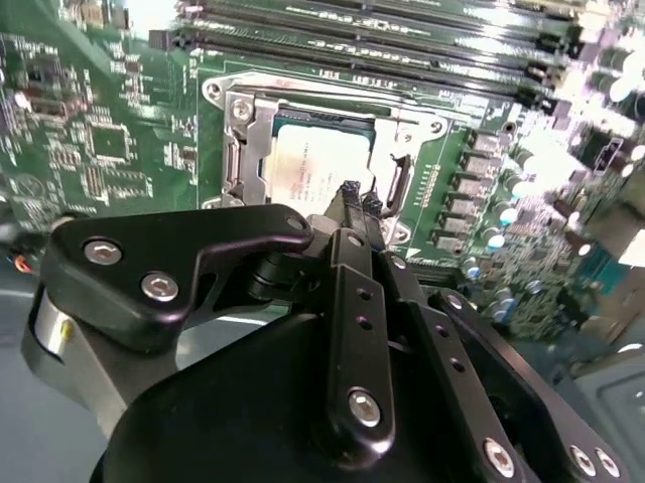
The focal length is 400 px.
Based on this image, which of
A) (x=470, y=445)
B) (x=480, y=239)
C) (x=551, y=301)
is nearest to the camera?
(x=470, y=445)

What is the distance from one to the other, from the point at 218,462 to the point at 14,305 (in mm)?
211

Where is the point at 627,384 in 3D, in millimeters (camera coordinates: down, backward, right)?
(65, -175, 136)

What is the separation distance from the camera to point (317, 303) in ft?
0.319

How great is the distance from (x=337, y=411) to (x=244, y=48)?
13.9cm

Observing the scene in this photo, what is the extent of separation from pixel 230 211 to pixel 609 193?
0.183m

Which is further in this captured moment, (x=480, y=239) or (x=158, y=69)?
(x=480, y=239)

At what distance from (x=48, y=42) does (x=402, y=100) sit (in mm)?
140

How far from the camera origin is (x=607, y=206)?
0.190 m

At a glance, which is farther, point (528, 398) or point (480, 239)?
point (480, 239)

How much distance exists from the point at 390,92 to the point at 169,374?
0.446 feet

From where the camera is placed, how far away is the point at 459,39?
0.493ft

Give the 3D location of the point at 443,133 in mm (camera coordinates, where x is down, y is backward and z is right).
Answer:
(-46, -171, 53)

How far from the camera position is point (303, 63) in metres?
0.155

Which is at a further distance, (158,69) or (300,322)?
(158,69)

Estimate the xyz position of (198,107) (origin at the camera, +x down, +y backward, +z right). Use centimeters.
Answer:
(-5.5, -16.6, -5.1)

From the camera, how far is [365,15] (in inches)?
5.74

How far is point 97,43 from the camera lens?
153 millimetres

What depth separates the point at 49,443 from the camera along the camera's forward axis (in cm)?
15.7

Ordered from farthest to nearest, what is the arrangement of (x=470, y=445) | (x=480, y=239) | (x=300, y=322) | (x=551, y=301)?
(x=551, y=301) > (x=480, y=239) > (x=300, y=322) > (x=470, y=445)

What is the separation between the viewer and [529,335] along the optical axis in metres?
0.241

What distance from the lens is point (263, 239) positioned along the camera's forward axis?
0.100 metres
